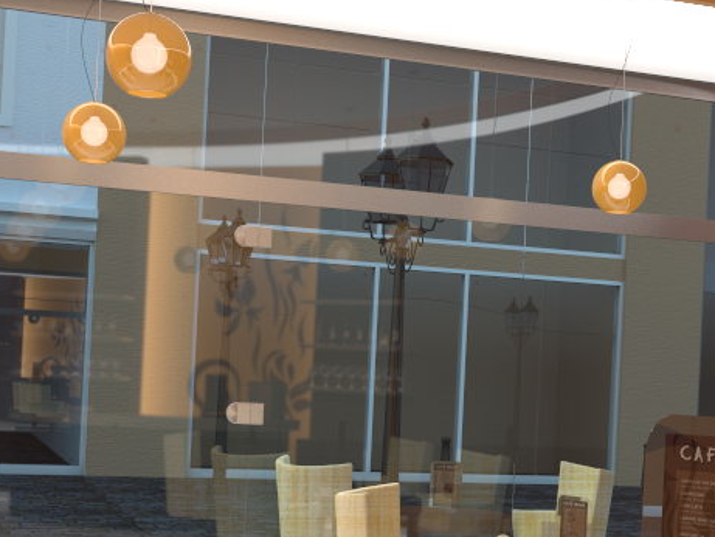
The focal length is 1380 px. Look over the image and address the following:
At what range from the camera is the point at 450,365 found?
26.8 feet

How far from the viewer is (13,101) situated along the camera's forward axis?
24.7ft

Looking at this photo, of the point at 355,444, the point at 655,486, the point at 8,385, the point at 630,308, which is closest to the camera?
the point at 655,486

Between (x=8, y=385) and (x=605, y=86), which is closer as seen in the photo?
(x=8, y=385)

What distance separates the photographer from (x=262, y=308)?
7.85 metres

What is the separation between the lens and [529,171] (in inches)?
330

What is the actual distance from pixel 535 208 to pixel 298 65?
1661 millimetres

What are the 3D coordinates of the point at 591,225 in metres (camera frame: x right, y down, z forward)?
(1.45, -0.26, 8.47)

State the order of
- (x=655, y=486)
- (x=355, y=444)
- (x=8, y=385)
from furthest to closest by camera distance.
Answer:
(x=355, y=444), (x=8, y=385), (x=655, y=486)

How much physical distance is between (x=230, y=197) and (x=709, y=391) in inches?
130

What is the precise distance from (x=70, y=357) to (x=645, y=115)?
3.81 m

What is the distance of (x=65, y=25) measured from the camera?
764cm

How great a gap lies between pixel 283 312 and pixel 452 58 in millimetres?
1832

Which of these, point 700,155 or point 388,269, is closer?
point 388,269

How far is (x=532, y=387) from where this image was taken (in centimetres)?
830

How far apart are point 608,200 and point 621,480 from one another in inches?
78.7

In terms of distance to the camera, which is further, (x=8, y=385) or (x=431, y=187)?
(x=431, y=187)

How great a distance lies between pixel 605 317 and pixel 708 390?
2.83 feet

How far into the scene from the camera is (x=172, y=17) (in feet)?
25.6

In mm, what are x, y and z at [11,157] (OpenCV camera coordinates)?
(-1826, -579, 7505)

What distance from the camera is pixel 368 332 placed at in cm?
802

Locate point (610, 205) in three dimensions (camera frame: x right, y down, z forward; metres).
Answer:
(1.37, -0.34, 7.41)

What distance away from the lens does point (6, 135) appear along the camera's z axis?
7517mm
